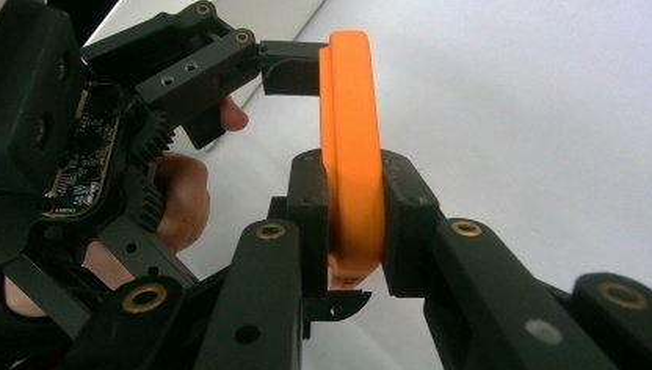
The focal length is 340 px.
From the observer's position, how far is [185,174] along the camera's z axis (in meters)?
0.18

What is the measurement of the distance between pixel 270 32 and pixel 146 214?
0.22 meters

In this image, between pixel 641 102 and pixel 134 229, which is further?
pixel 641 102

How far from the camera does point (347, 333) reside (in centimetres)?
23.4

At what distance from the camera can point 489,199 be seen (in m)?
0.23

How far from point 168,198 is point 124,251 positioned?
0.202ft

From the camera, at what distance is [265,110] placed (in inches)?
12.46

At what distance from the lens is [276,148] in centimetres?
30.0

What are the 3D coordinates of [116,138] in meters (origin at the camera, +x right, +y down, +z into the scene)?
(-0.075, -0.017, 0.121)

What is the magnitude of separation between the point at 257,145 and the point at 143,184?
0.19 metres

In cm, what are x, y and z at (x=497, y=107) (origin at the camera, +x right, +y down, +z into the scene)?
(12.2, -5.5, 24.2)

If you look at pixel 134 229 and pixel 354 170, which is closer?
pixel 354 170

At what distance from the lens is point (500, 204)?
22.4 cm

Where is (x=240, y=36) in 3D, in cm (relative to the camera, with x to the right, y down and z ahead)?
(-3.7, -6.4, 14.7)

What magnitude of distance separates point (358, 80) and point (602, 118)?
0.698ft

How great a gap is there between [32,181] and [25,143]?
12 millimetres

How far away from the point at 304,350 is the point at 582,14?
0.31 m

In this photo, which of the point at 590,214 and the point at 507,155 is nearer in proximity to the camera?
the point at 590,214

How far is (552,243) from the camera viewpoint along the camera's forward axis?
20.7cm

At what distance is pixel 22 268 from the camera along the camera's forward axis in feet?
0.34

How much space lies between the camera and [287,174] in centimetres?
28.9

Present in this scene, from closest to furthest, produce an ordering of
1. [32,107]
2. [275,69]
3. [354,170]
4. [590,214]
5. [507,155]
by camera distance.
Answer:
[354,170]
[32,107]
[275,69]
[590,214]
[507,155]

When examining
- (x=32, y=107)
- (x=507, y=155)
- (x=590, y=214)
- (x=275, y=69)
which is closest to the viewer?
(x=32, y=107)
